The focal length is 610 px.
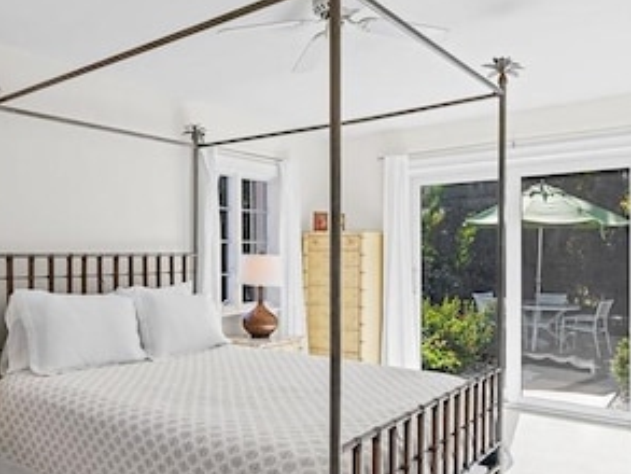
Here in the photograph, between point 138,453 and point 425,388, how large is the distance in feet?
4.39

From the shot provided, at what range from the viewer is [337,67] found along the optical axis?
6.48 feet

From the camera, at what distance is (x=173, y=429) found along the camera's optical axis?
2.26 metres

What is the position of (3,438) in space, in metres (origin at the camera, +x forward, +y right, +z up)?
(2.94, -1.60, -1.03)

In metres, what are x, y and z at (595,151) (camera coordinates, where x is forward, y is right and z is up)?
(5.01, 2.14, 0.65)

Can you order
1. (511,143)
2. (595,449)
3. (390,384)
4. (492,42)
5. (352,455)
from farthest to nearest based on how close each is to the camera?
(511,143) > (595,449) > (492,42) > (390,384) > (352,455)

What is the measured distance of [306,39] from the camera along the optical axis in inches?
138

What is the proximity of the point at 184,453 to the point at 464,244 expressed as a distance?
4036 millimetres

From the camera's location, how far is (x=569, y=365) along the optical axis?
5.25 meters

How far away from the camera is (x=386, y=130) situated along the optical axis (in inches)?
236

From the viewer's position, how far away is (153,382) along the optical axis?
2946 millimetres

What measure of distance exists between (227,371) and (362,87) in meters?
2.30

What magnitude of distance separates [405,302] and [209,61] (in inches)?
120

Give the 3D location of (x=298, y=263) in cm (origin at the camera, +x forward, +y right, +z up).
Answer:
(550, -18, -25)

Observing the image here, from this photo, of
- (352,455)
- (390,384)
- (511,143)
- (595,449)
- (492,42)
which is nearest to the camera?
(352,455)

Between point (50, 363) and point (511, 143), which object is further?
point (511, 143)

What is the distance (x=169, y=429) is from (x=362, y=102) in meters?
3.31

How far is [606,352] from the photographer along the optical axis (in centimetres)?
510

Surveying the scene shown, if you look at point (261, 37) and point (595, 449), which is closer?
point (261, 37)

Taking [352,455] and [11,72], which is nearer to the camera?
[352,455]

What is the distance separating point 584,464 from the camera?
398cm

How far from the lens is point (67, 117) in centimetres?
378

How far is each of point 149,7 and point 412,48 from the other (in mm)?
1516
